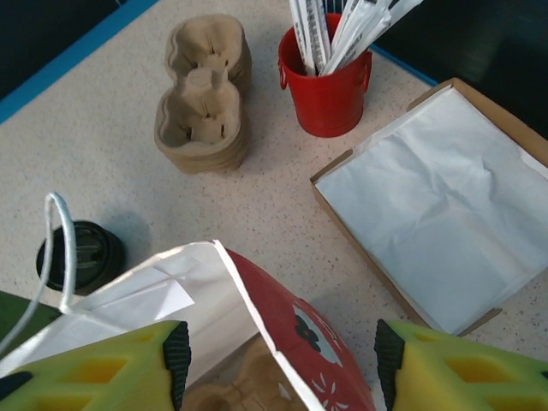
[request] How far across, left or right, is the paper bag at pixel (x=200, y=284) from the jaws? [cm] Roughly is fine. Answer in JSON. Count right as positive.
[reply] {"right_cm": -4}
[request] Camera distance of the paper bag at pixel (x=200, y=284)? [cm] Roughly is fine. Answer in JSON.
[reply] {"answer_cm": 19}
